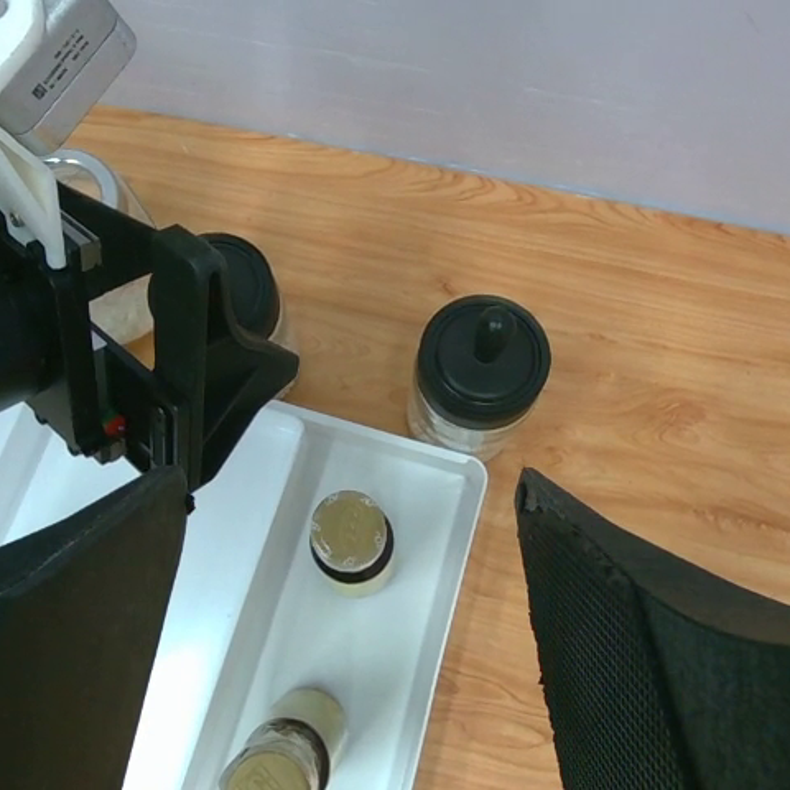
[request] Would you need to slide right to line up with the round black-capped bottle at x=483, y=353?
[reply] yes
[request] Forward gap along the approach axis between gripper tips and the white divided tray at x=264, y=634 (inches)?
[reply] Close to 2.8 inches.
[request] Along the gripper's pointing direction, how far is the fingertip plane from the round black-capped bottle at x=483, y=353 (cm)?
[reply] Approx. 13.9 centimeters.
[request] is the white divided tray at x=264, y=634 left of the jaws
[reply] yes
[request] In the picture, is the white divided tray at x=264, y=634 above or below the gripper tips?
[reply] In the picture, the white divided tray at x=264, y=634 is below the gripper tips.
